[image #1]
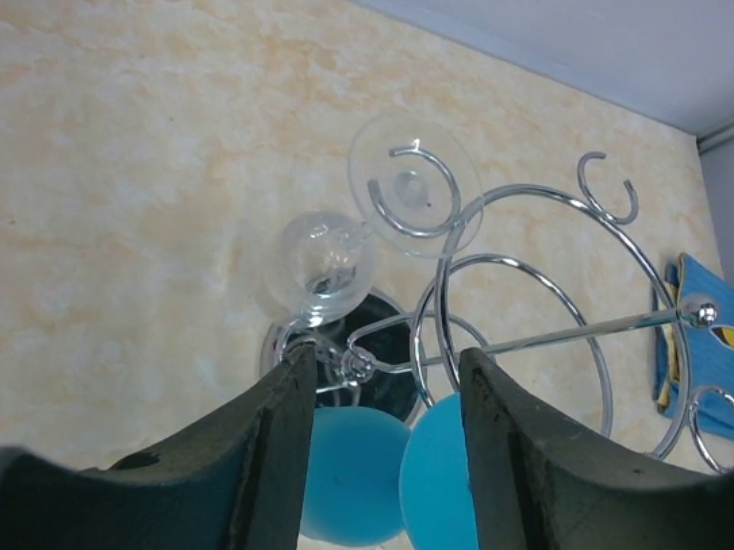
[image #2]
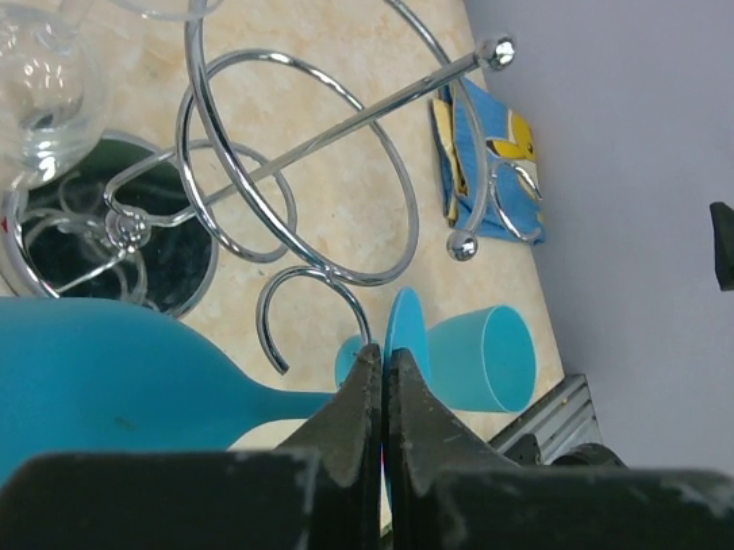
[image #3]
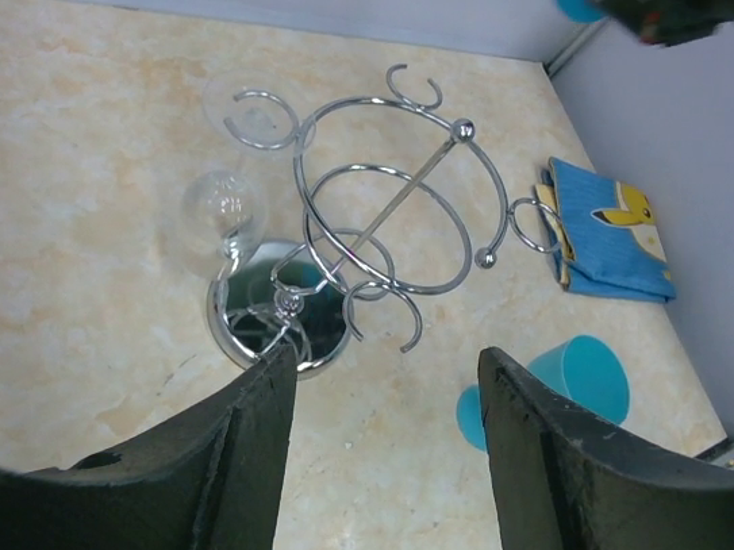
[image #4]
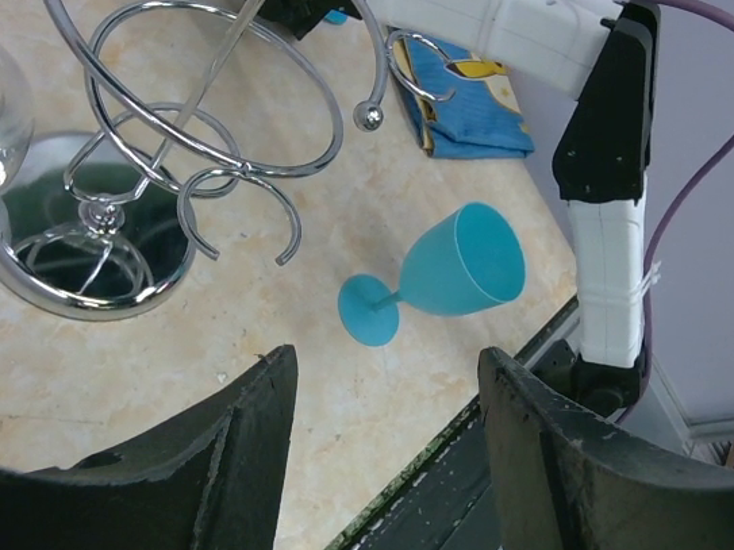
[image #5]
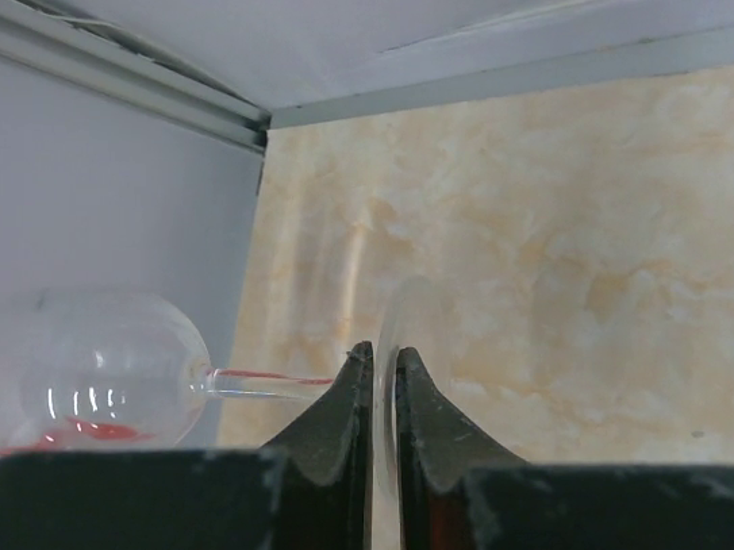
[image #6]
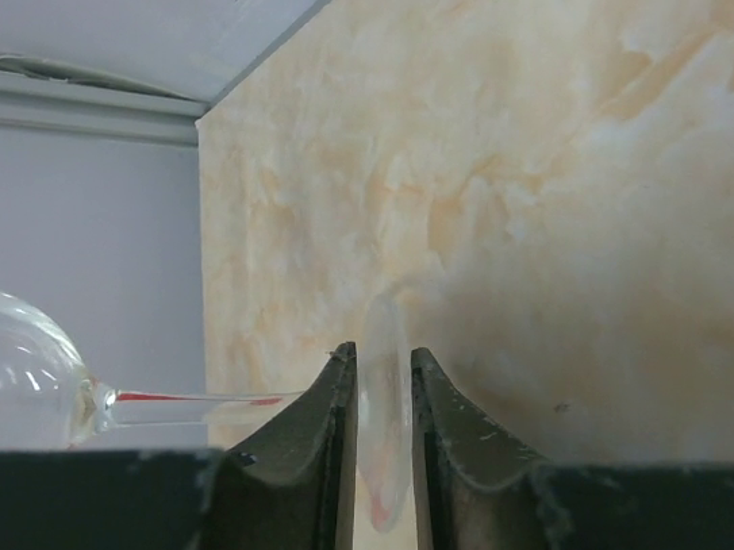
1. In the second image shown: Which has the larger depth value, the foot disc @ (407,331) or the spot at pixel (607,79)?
The spot at pixel (607,79)
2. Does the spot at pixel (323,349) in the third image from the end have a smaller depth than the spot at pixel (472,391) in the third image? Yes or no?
Yes
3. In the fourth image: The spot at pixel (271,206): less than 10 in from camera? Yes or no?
No
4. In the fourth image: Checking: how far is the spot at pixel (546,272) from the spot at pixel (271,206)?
17.0 in
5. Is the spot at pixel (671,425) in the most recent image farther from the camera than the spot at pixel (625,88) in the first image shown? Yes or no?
No
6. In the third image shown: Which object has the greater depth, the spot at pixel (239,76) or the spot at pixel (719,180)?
The spot at pixel (719,180)
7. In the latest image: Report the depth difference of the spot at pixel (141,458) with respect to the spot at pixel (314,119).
-7.3 in
